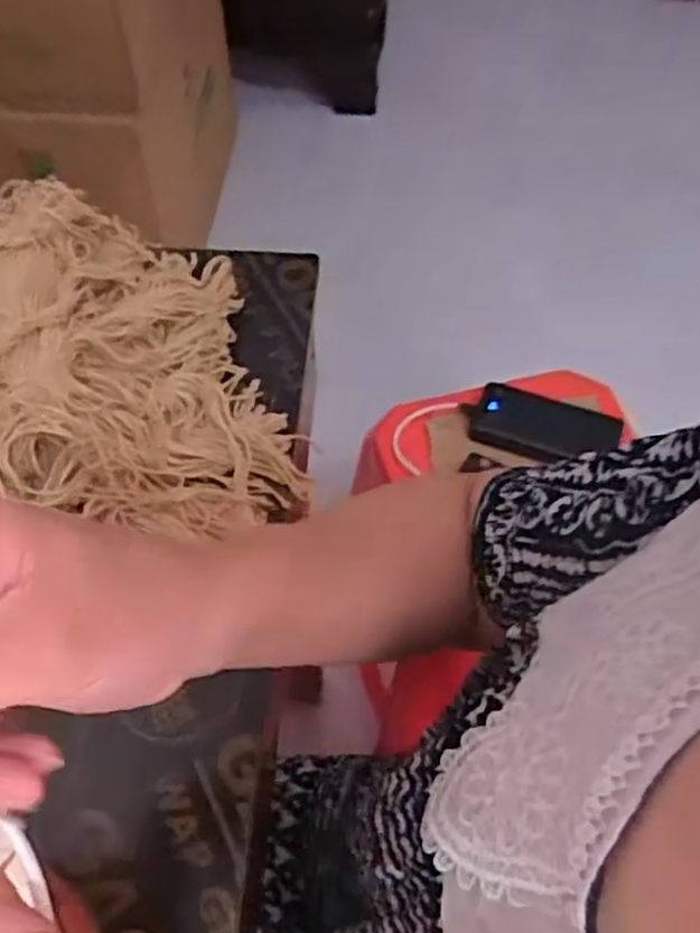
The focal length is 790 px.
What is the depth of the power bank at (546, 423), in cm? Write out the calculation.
Edges: (471, 405), (617, 448)
Actual size ≈ 16.4 cm
Apparent size = √((617 − 471)² + (448 − 405)²) = 152 px
Depth = focal length × actual size / apparent size = 790 × 16.4 / 152 = 85.2 cm
